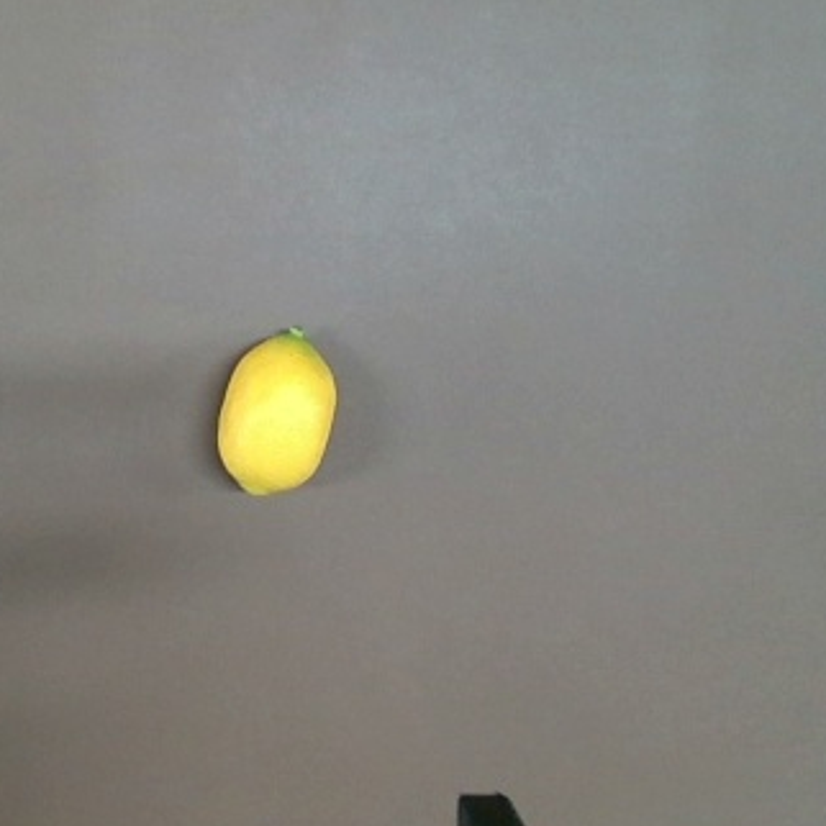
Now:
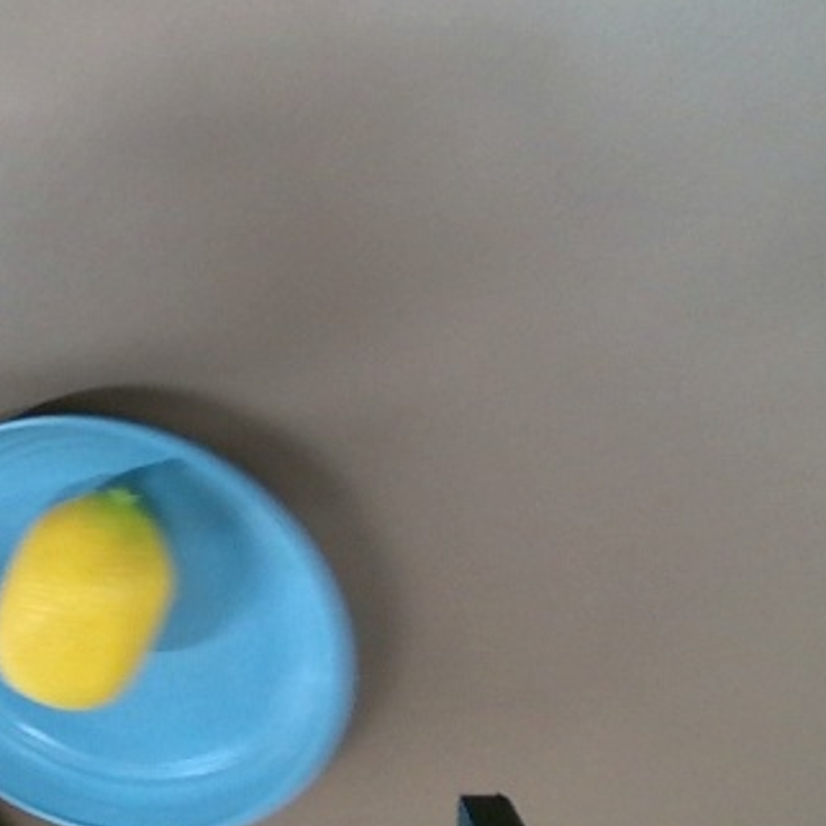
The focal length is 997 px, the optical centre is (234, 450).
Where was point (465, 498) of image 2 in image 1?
[2, 359]
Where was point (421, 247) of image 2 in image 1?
[0, 191]
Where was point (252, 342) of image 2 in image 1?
out of view
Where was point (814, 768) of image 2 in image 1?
[192, 582]
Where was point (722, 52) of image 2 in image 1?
[174, 120]
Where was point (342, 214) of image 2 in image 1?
out of view
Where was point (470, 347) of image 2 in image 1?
[19, 259]
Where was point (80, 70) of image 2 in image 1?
out of view
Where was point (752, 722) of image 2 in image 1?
[158, 543]
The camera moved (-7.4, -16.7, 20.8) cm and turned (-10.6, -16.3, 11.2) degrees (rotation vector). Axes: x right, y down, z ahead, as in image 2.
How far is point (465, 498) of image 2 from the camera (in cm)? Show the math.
Match in image 1: (2, 359)
Lens distortion: small
Without the rotation = (2, 359) rotated by (10.6, 16.3, -11.2) degrees = (255, 193)
Shift in y = 193 - 498 = -305 px
Pixels from centre = 193 - 450 = -257 px
Depth = (focal length × move down - pixels from centre × move ahead) / shift = (997 × (-16.7) - (-257) × 20.8) / (-305) = (-16649.9 - (-5345.6)) / (-305) = -11304.3 / (-305) = 37.1 cm
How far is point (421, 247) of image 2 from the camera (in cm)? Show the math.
Match in image 1: (0, 191)
Lens distortion: small
Without the rotation = (0, 191) rotated by (10.6, 16.3, -11.2) degrees = (216, 20)
Shift in y = 20 - 247 = -227 px
Pixels from centre = 20 - 450 = -430 px
Depth = (focal length × move down - pixels from centre × move ahead) / shift = (997 × (-16.7) - (-430) × 20.8) / (-227) = (-16649.9 - (-8944)) / (-227) = -7705.9 / (-227) = 33.9 cm
